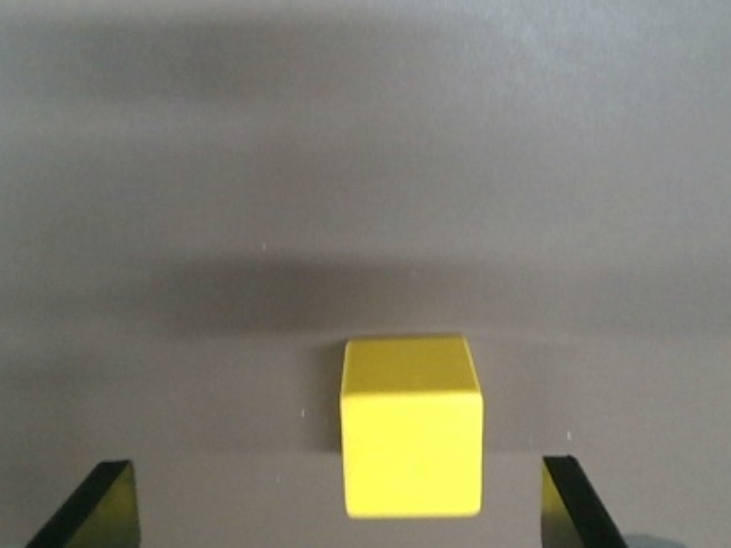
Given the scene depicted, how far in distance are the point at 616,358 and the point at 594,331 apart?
0.015 m

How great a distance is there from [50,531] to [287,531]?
8.07 inches

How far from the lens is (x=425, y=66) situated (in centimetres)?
24.8

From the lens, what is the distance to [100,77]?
0.254 meters

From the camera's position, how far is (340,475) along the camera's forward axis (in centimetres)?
30.7

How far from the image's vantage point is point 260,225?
270mm

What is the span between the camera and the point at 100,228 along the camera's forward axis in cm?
27.3

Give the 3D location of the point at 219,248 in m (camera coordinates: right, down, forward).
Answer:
(-0.058, -0.011, 0.274)

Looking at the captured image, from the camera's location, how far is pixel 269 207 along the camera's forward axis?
0.268 meters

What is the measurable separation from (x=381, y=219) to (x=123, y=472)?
146mm

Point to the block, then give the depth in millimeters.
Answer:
(415, 424), 243 millimeters

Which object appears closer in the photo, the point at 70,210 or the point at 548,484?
the point at 548,484

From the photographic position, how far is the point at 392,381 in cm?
25.1

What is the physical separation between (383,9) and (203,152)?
8.6cm

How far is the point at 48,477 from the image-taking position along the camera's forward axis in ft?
1.022

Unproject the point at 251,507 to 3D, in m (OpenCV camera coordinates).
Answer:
(-0.050, 0.103, 0.313)

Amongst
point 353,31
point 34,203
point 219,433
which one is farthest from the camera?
point 219,433

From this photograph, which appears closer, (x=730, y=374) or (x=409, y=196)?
(x=409, y=196)
